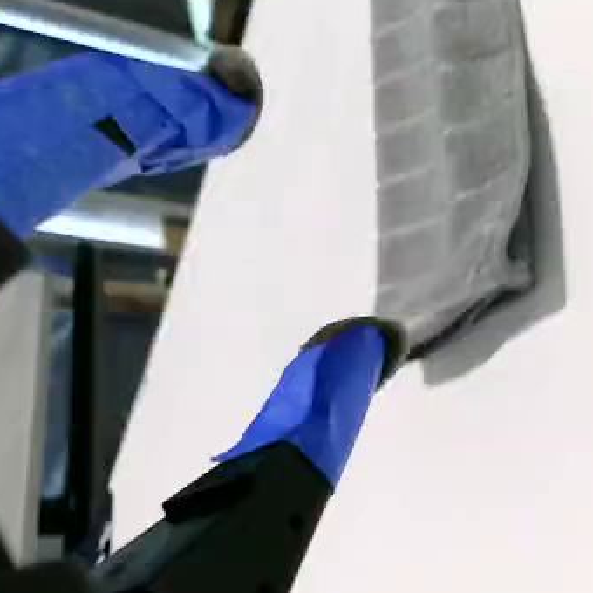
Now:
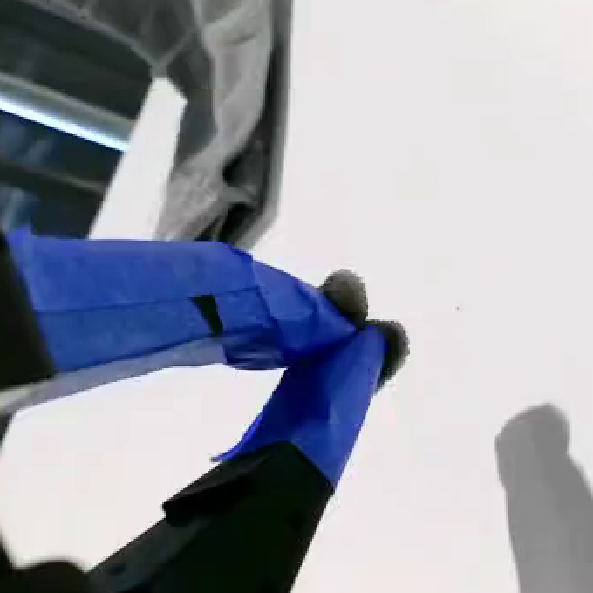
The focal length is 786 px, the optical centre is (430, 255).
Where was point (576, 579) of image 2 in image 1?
out of view
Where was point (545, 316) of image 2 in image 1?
out of view
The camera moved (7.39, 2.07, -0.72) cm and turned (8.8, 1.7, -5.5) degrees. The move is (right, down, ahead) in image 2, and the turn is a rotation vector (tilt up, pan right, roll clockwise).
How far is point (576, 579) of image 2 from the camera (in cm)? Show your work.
Match in image 1: out of view, so can't triangulate
Estimated depth ≈ 13.5 cm
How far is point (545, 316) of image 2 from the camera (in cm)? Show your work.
Match in image 1: out of view, so can't triangulate
Estimated depth ≈ 16.1 cm
